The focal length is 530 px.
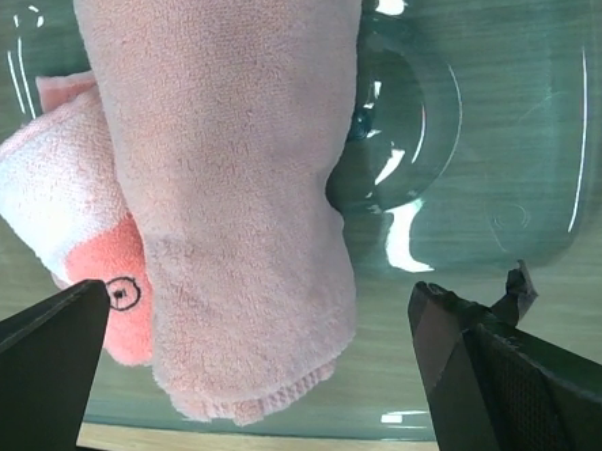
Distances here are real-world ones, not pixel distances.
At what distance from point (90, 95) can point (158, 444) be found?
0.271 metres

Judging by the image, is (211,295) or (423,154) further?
(423,154)

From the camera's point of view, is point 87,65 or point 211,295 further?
point 87,65

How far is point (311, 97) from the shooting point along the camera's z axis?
0.190 meters

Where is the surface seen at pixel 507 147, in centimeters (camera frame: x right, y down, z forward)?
(9.5, -3.6, 25.2)

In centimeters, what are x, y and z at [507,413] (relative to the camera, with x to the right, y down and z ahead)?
(3.6, 3.3, 9.5)

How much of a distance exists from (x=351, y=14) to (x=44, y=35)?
0.182 metres

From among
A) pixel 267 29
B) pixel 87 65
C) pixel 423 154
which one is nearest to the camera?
pixel 267 29

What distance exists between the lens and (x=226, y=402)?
0.206 m

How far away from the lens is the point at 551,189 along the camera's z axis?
10.04 inches

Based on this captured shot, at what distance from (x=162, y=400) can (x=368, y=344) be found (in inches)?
6.23

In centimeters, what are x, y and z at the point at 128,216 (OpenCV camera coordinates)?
(-7.9, -0.4, 23.9)

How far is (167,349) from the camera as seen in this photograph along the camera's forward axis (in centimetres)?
20.9

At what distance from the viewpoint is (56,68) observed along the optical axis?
28.9 cm

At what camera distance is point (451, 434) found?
12.2 centimetres

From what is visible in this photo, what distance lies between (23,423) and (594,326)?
0.882 feet

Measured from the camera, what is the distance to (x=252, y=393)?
0.204 m

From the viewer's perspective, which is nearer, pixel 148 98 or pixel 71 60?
pixel 148 98

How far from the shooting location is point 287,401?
216 mm

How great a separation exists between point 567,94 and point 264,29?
5.61 inches

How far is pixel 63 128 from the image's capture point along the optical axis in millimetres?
225

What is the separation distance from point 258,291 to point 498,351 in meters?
0.105

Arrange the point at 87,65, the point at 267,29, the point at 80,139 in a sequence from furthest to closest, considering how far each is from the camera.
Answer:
the point at 87,65
the point at 80,139
the point at 267,29
